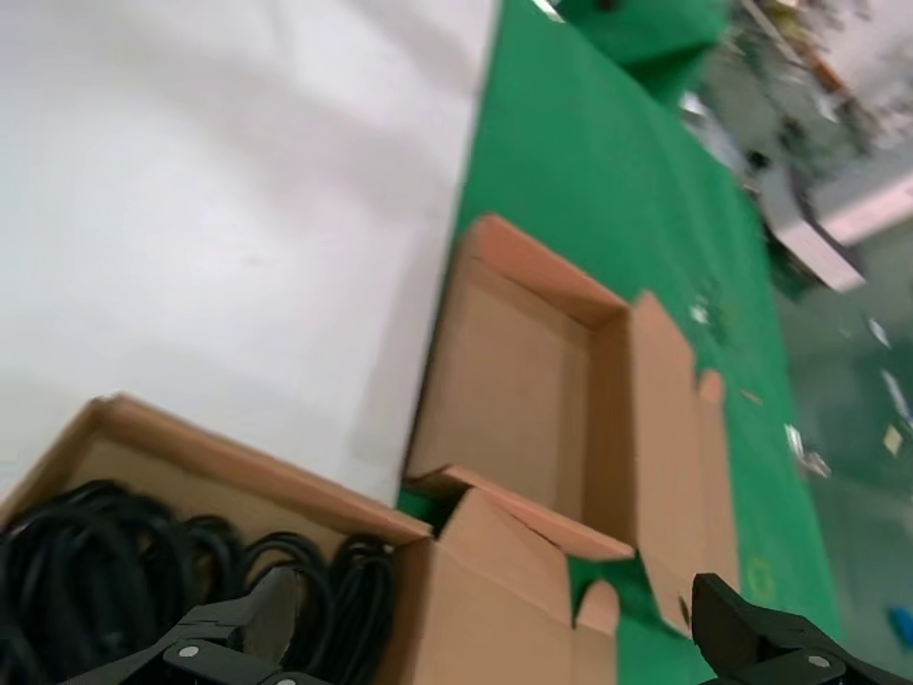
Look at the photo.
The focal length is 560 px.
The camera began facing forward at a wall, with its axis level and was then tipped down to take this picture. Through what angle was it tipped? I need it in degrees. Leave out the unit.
45
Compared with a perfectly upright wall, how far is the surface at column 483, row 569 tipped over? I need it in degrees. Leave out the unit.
71
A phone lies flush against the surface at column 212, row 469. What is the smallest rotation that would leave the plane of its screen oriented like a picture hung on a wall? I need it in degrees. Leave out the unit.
0
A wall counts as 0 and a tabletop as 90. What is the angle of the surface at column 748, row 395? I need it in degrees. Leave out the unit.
88
